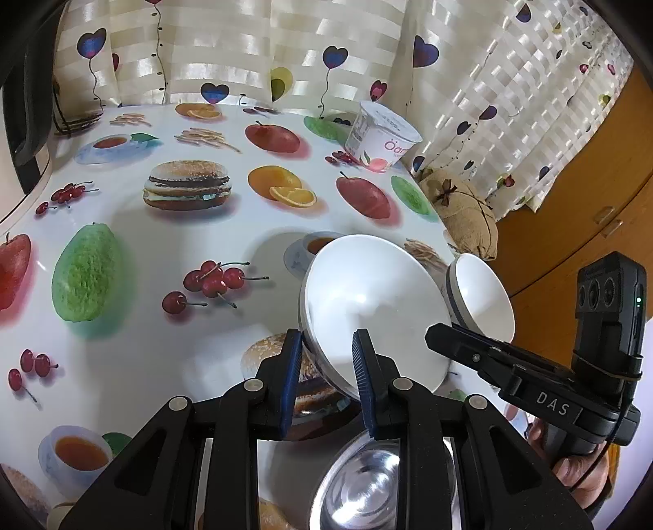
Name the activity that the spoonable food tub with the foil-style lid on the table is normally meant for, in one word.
Eating
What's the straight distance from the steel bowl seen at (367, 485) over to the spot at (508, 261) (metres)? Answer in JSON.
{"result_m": 1.003}
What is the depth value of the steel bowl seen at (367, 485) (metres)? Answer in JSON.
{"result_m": 0.141}
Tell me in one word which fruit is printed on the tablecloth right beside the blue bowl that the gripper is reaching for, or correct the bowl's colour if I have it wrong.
White
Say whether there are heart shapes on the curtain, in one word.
Yes
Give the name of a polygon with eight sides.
An octagon
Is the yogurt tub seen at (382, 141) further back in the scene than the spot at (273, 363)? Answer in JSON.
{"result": true}
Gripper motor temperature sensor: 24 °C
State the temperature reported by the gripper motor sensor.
The gripper motor temperature is 24 °C.
